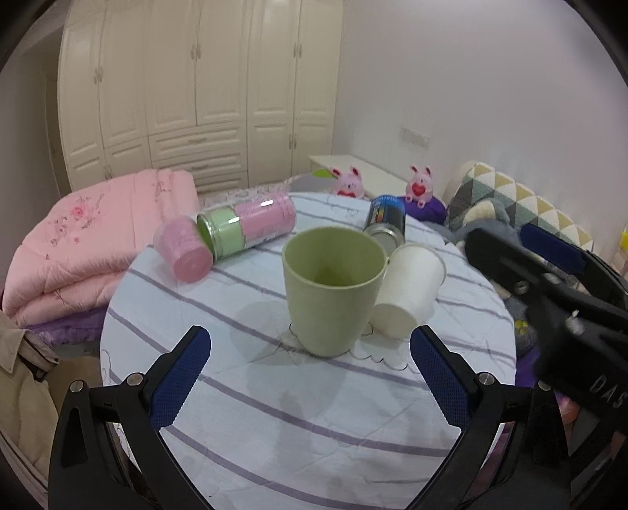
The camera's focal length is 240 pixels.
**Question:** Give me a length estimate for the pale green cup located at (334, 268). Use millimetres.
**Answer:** 112 millimetres.

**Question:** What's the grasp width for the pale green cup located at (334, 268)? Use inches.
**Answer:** 2.7 inches.

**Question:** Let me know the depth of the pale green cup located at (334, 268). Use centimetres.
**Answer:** 22.8 centimetres.

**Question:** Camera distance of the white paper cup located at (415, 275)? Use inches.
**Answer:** 9.0 inches.

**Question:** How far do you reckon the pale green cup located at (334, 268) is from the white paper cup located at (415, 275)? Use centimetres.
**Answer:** 8.4 centimetres.

